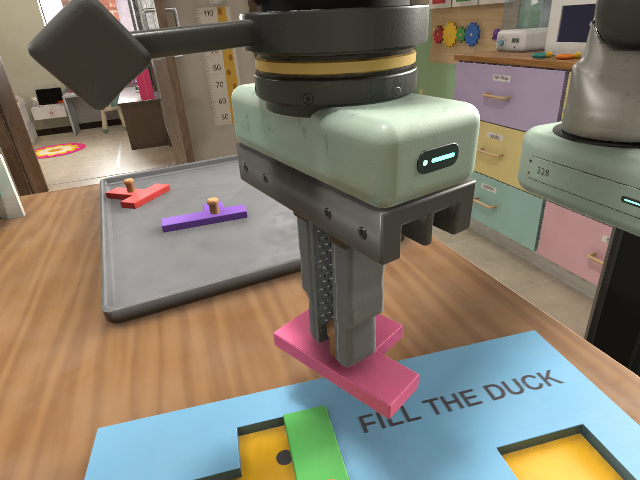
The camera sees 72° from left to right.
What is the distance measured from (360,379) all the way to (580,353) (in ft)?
0.682

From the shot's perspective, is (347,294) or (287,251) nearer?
(347,294)

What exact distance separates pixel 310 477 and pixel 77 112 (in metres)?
6.143

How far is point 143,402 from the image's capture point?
12.44 inches

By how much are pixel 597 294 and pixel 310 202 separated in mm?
862

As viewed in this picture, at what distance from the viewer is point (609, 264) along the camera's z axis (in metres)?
0.794

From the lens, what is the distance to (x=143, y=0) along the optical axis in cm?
220.6

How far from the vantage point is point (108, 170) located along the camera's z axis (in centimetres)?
370.4

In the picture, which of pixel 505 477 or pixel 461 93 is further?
pixel 461 93

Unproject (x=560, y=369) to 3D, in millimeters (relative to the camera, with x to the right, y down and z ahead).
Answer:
(161, 87, 292)

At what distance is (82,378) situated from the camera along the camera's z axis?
342mm

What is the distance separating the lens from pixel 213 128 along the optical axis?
9.360 feet

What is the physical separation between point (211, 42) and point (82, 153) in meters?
4.828

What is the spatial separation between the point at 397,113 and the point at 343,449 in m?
0.194

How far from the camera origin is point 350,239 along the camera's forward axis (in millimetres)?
158

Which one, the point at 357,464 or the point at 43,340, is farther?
the point at 43,340

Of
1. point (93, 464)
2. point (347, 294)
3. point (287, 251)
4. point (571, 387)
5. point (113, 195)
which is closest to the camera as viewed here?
point (347, 294)

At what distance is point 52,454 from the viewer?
281 mm

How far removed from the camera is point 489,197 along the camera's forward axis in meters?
2.006

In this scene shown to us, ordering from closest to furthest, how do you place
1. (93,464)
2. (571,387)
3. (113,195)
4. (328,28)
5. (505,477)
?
(328,28) → (505,477) → (93,464) → (571,387) → (113,195)

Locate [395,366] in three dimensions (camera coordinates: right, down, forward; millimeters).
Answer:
(40, 67, 231)

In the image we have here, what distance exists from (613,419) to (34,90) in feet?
20.287

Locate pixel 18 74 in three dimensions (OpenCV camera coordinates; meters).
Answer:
(-3.402, -1.867, 4.925)
